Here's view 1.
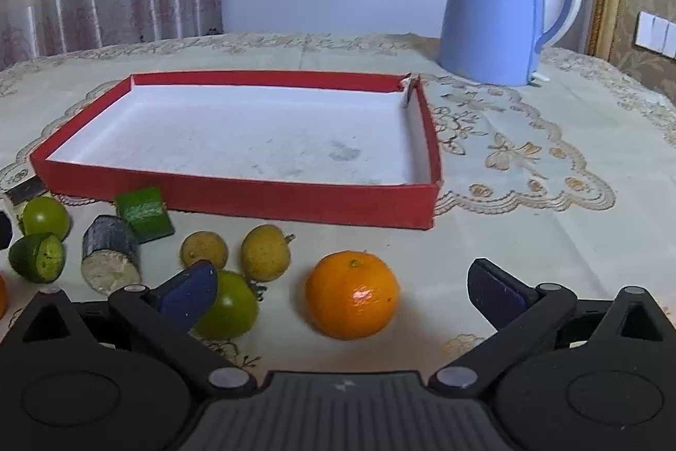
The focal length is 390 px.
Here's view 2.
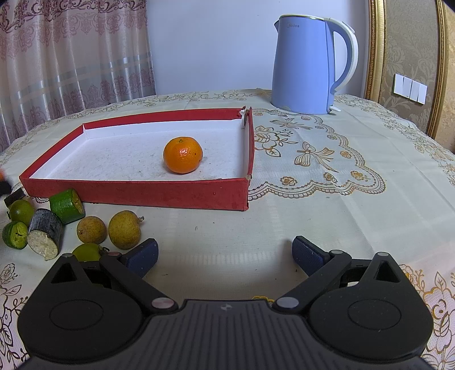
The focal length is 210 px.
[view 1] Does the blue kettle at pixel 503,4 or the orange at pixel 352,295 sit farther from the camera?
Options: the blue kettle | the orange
the blue kettle
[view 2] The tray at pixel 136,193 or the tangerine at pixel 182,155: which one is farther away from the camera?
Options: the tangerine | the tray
the tangerine
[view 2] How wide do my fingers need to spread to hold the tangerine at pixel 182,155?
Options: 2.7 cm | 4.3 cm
4.3 cm
